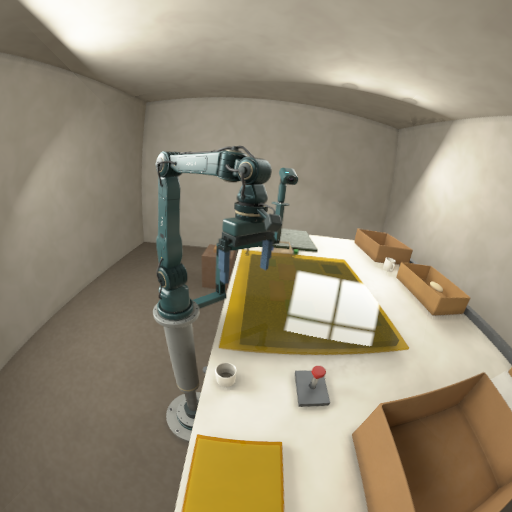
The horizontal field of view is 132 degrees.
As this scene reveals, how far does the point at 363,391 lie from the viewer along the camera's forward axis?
60.6 centimetres

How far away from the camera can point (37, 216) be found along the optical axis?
1.388 meters

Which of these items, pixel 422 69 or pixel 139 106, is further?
pixel 139 106

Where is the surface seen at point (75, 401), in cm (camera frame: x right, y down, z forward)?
(-127.3, 102.7, 96.0)

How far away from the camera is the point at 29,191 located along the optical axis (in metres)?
1.226

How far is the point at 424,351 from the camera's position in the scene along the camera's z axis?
2.489 ft

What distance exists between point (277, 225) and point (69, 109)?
2736 millimetres

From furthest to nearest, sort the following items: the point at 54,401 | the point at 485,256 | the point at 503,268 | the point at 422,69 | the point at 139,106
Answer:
the point at 139,106 → the point at 485,256 → the point at 503,268 → the point at 422,69 → the point at 54,401

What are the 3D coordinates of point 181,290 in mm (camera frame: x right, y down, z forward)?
(-260, 120, 742)

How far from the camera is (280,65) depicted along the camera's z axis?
1690mm

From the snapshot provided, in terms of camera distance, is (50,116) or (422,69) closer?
(422,69)

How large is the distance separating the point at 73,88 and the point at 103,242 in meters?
2.077

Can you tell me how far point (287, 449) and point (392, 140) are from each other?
4.301 meters

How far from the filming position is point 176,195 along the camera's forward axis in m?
0.614

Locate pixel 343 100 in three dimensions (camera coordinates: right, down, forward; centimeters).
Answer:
(121.1, -215.1, 239.6)

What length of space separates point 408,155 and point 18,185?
4962mm

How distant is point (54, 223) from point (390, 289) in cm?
309.5

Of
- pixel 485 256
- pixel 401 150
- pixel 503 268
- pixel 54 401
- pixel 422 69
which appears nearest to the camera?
pixel 54 401

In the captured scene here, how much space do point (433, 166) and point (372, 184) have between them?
1234mm

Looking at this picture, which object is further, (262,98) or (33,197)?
(262,98)

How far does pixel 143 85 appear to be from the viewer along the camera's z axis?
2.119 metres

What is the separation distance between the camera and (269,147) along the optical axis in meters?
3.226

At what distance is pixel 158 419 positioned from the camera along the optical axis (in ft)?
3.488
